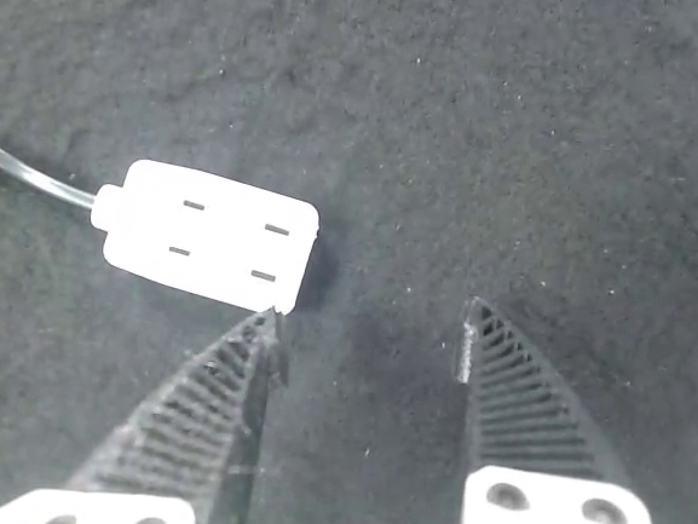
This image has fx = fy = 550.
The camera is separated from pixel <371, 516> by 5.9 inches.
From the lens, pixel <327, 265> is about 6.2 inches away.
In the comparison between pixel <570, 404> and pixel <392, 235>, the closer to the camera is pixel <570, 404>.
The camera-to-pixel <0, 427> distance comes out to 5.7 inches.
